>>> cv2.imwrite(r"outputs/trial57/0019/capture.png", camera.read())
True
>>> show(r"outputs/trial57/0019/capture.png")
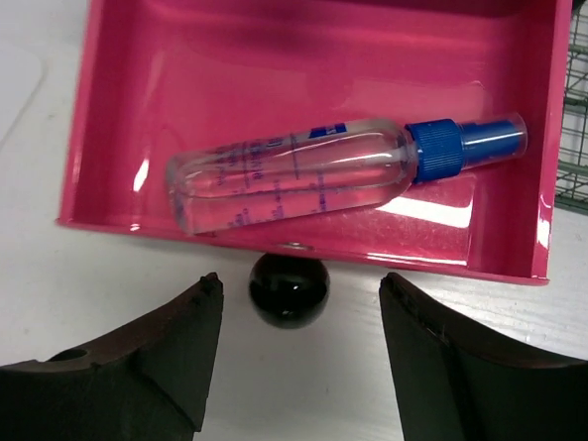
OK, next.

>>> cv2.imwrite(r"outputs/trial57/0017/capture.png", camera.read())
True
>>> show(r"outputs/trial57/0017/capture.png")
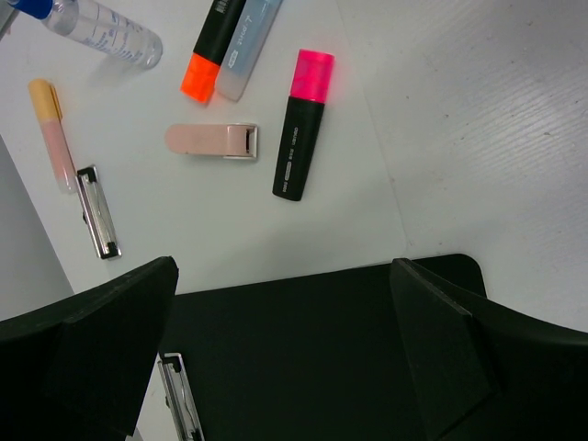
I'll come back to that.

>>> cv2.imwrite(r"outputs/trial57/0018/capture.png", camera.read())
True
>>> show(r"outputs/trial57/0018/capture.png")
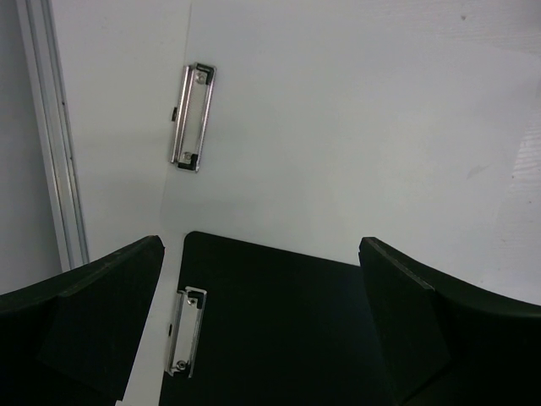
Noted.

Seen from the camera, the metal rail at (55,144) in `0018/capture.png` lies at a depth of 32 cm.
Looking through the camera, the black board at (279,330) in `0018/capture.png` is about 32 cm away.
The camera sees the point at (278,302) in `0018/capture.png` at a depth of 32 cm.
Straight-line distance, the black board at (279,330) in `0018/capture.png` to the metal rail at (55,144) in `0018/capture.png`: 29 cm.
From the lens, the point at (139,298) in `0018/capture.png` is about 13 cm away.
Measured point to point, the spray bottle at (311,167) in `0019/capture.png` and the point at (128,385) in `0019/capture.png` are 10 cm apart.
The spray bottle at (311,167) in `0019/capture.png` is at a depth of 14 cm.
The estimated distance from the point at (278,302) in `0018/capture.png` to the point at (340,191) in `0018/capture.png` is 12 cm.
